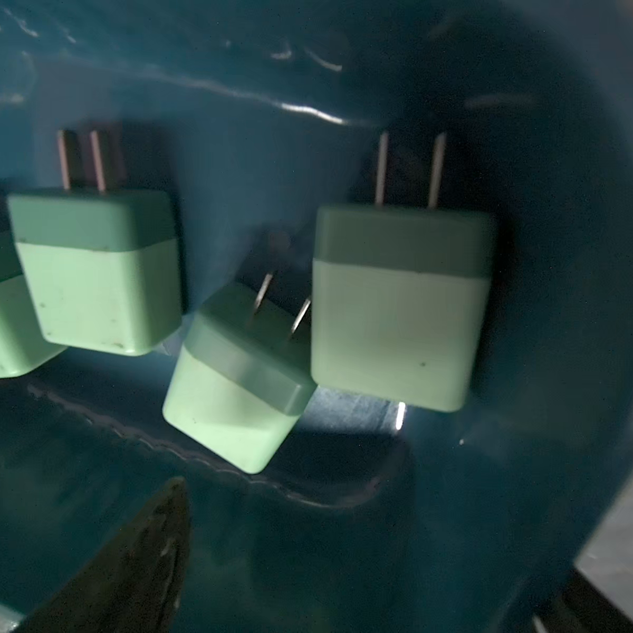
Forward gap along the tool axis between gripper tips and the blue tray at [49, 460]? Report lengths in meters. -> 0.044
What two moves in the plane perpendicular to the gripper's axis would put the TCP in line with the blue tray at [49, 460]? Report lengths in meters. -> left: 0.116, then down: 0.031
